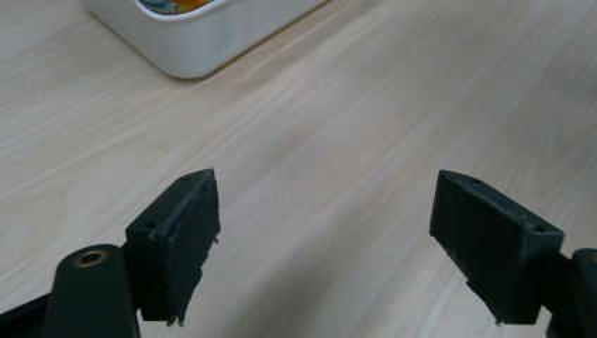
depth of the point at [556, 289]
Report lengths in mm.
65 millimeters or so.
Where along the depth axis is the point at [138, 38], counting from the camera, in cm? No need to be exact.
18 centimeters from the camera.
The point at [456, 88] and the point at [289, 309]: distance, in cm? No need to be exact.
I'd say 19 centimeters.
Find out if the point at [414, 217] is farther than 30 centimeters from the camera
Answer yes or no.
no
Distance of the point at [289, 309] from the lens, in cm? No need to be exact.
Close to 14 centimeters.
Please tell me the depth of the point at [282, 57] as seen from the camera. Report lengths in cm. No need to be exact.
It's roughly 22 centimeters from the lens.
